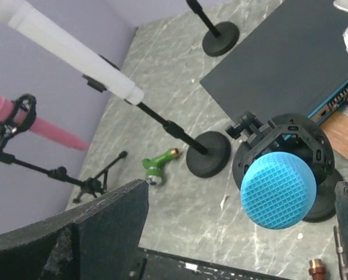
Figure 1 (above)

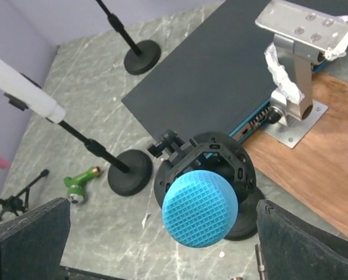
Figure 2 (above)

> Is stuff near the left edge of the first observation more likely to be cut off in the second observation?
Yes.
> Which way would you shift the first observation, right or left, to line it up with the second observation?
Left.
